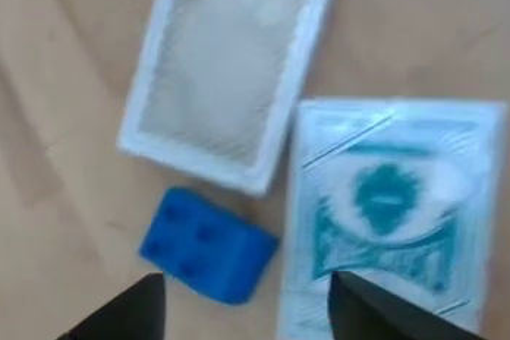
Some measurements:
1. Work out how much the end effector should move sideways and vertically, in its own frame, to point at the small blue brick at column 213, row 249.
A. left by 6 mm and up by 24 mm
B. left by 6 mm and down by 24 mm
B. left by 6 mm and down by 24 mm
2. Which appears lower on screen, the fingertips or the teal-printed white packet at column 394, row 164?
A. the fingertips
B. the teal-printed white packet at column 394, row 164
A. the fingertips
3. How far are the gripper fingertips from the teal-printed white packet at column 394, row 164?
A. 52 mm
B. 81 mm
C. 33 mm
B. 81 mm
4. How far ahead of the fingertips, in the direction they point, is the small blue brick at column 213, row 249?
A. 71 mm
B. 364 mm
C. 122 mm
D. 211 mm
A. 71 mm
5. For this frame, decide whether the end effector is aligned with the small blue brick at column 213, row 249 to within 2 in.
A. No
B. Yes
B. Yes
